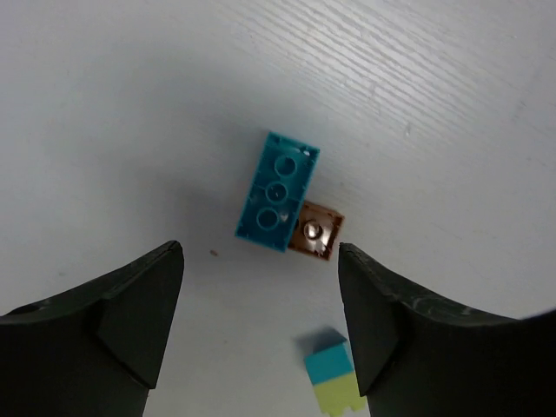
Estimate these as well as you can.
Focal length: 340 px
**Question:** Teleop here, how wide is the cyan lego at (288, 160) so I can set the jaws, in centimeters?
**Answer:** 3.0 centimeters.

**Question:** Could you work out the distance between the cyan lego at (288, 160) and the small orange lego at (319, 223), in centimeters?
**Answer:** 4.9 centimeters.

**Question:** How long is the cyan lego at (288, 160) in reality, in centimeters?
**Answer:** 6.2 centimeters.

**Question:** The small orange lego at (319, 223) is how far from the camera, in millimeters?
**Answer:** 219 millimeters.

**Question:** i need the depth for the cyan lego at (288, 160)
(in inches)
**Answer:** 7.7 inches.

